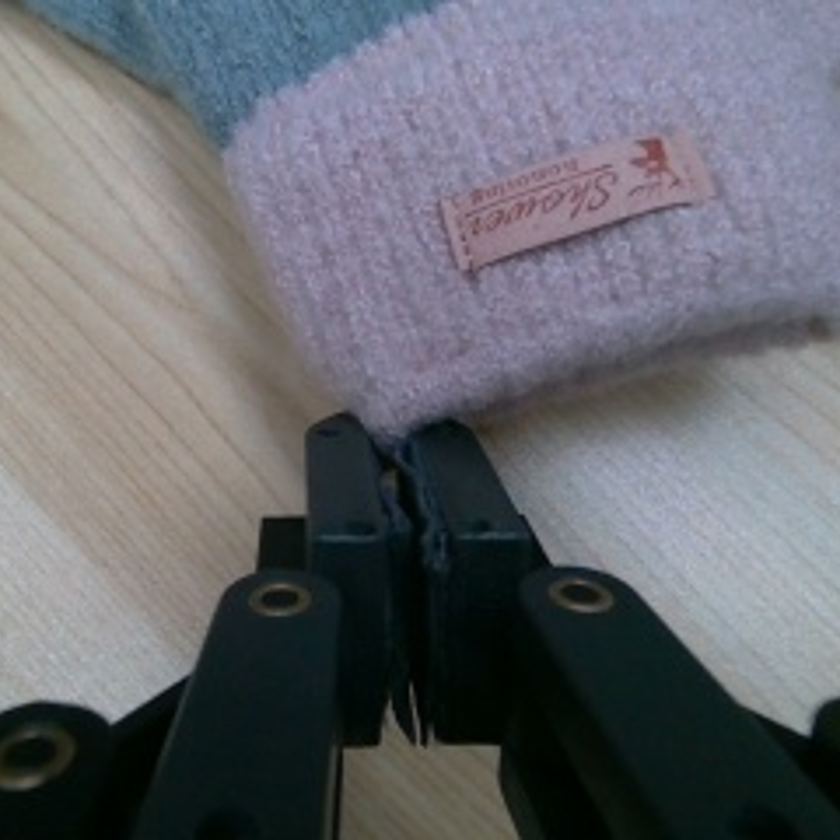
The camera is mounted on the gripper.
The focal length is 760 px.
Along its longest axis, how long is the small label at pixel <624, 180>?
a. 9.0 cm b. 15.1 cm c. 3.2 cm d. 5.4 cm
c.

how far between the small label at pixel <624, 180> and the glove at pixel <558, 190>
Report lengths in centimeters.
0.8 cm.

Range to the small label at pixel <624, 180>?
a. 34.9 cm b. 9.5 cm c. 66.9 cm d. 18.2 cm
b.

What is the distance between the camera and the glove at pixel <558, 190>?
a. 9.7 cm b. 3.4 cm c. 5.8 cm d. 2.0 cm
a.

